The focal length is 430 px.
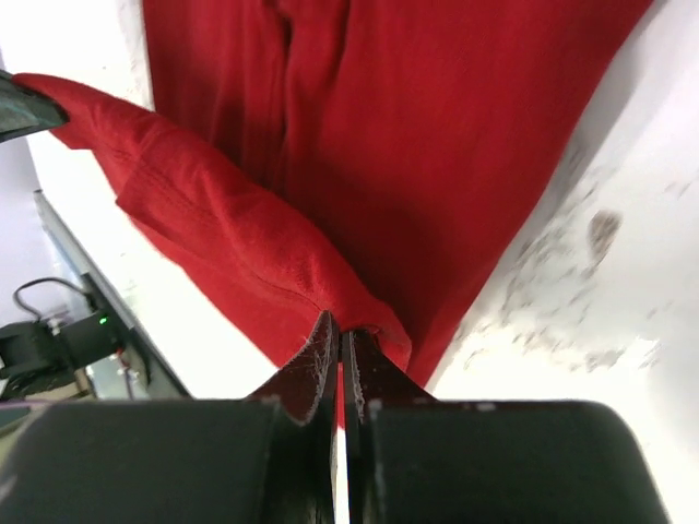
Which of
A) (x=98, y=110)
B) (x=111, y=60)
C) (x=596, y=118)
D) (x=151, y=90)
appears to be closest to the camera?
(x=596, y=118)

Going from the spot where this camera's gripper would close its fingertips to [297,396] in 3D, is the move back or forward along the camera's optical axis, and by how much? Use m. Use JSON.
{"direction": "back", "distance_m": 0.071}

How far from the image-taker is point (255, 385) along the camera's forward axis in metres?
0.331

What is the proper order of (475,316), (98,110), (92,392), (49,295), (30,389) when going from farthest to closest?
(92,392)
(49,295)
(30,389)
(98,110)
(475,316)

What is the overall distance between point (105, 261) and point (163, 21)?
0.392m

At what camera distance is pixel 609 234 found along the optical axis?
0.383 feet

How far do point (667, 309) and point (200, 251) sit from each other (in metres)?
0.169

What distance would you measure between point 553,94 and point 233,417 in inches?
4.42

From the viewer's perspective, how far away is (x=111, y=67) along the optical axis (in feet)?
1.024

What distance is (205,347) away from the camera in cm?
38.0

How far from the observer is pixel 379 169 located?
15.6 centimetres

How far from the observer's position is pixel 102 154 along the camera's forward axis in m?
0.212

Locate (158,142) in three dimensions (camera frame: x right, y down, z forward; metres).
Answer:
(-0.082, -0.052, 0.184)

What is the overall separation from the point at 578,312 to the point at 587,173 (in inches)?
1.69

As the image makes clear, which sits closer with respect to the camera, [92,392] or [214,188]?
[214,188]

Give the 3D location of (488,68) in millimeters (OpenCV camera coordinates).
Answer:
(39, -54, 117)

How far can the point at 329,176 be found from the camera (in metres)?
0.173

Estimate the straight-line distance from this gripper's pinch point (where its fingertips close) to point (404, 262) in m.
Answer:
0.034

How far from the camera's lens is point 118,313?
553 mm

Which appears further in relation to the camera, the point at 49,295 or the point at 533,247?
the point at 49,295

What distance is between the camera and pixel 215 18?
0.634ft

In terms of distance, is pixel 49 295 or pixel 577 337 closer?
pixel 577 337

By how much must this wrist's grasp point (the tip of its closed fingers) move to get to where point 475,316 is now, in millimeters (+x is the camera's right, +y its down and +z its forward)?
(49, -1, 10)

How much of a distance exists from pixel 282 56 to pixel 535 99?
101mm

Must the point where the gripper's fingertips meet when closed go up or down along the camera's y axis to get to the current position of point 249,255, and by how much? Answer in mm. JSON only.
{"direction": "up", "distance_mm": 23}

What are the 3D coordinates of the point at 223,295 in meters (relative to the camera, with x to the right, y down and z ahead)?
(-0.072, 0.019, 0.248)

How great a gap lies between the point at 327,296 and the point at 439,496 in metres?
0.115
